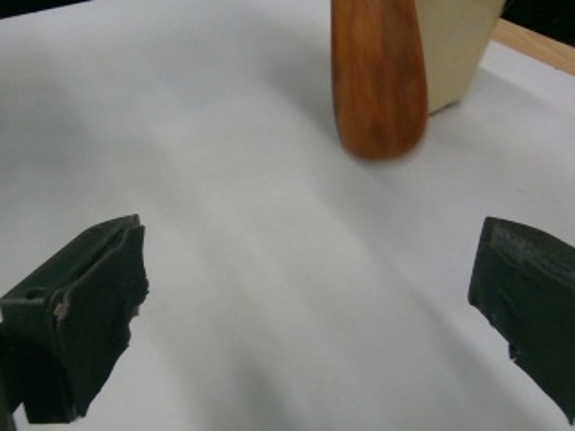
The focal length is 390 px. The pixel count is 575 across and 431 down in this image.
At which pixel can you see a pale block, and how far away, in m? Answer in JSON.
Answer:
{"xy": [460, 45], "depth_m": 0.266}

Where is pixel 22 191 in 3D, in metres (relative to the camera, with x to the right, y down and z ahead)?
(-0.179, -0.016, 0.252)

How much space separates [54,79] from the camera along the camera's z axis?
34.4cm

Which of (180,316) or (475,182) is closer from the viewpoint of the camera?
(180,316)

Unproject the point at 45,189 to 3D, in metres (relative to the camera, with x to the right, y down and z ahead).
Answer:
(-0.163, -0.018, 0.253)

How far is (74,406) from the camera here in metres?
0.064

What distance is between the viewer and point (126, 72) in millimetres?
352

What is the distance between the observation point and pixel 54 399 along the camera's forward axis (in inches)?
2.47

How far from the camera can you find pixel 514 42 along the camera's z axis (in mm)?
432

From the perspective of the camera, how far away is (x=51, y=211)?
0.791 feet

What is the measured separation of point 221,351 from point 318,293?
0.057m

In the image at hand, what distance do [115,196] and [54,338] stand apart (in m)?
0.207

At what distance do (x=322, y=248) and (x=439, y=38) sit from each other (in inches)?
6.03

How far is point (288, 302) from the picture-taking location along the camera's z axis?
0.663 feet

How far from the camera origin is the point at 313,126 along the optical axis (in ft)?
0.982

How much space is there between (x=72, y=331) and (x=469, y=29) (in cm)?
28.6

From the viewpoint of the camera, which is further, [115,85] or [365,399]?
[115,85]

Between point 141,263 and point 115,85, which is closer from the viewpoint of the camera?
point 141,263
